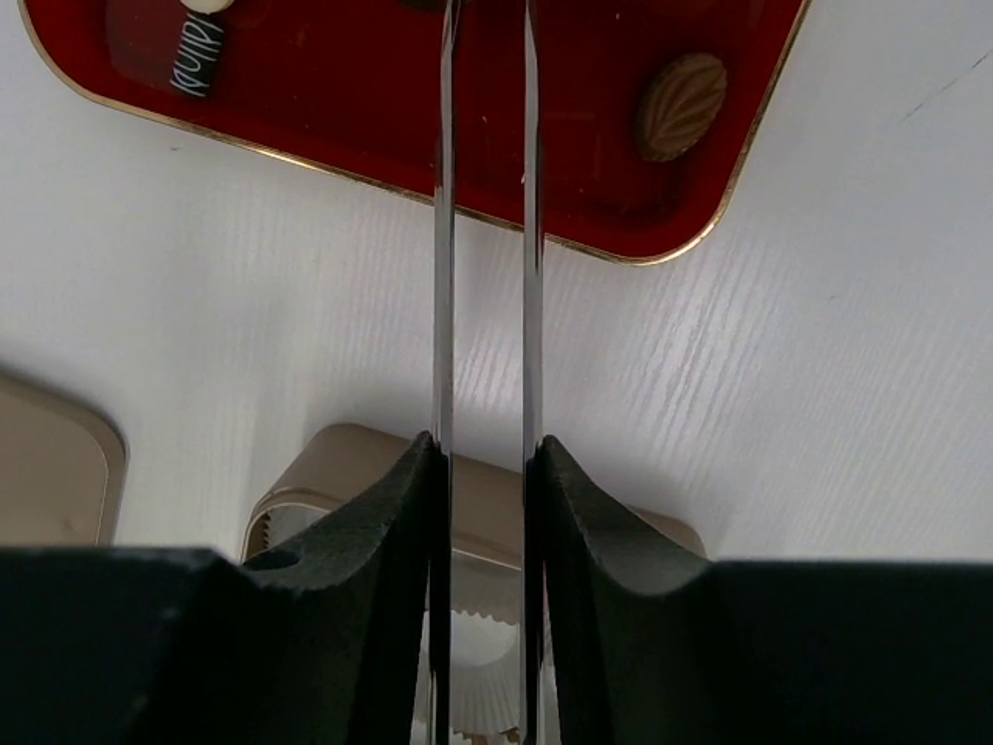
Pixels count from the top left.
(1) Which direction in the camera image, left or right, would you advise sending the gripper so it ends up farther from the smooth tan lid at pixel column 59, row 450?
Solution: right
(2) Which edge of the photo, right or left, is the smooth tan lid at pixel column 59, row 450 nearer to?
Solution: left
